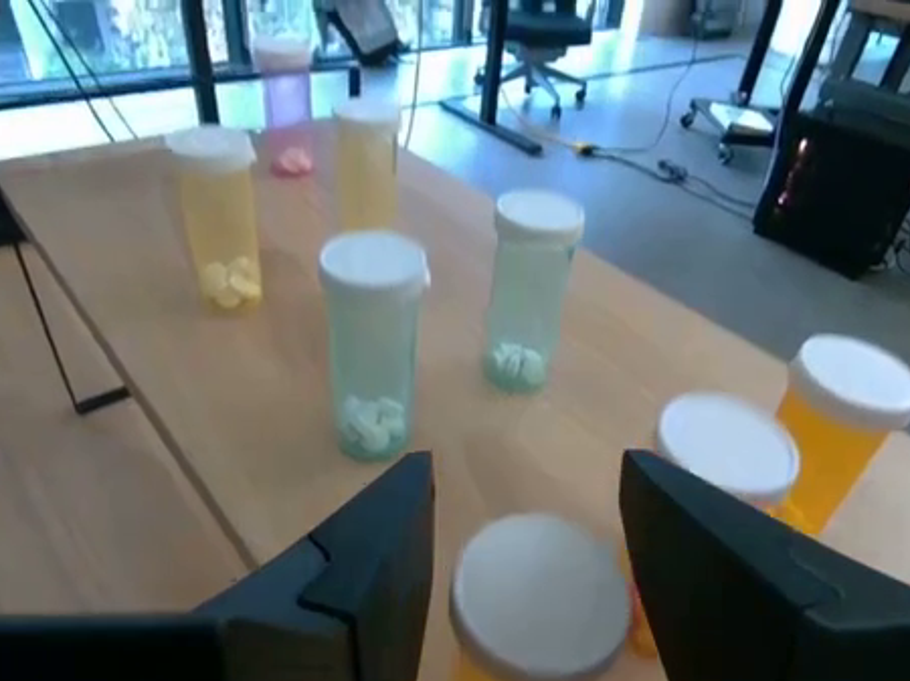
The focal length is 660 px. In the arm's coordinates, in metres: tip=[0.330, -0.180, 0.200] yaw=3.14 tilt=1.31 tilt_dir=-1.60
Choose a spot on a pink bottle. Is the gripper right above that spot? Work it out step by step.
Pink bottle: at (282, 53)
Going straight down, the gripper lands at: (498, 678)
Offset right in the image ≈ -0.101 m
Offset up in the image ≈ 0.248 m
Image right, in the arm's axes = (cos(yaw), sin(yaw)) = (cos(3.14), sin(3.14)) = (-1.000, 0.002)
Image up, in the arm's axes = (-sin(yaw), cos(yaw)) = (-0.002, -1.000)
Move = offset right × image right + offset up × image up = -0.101 × (-1.000, 0.002) + 0.248 × (-0.002, -1.000) = (0.101, -0.248) m
Goal = tip + move = (0.330, -0.180) + (0.101, -0.248) = (0.431, -0.428) m
Distance to move = √(0.101² + (-0.248)²) = 0.268 m
Lined up (within 0.02 m)? 0.268 ≥ 0.02, so no
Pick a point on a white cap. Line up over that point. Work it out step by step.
White cap: at (720, 437)
Going straight down, the gripper lands at: (498, 678)
Offset right in the image ≈ 0.038 m
Offset up in the image ≈ 0.019 m
Image right, in the arm's axes = (cos(yaw), sin(yaw)) = (cos(3.14), sin(3.14)) = (-1.000, 0.002)
Image up, in the arm's axes = (-sin(yaw), cos(yaw)) = (-0.002, -1.000)
Move = offset right × image right + offset up × image up = 0.038 × (-1.000, 0.002) + 0.019 × (-0.002, -1.000) = (-0.038, -0.019) m
Goal = tip + move = (0.330, -0.180) + (-0.038, -0.019) = (0.292, -0.199) m
Distance to move = √((-0.038)² + (-0.019)²) = 0.042 m
Lined up before the move (within 0.02 m)? 0.042 ≥ 0.02, so no
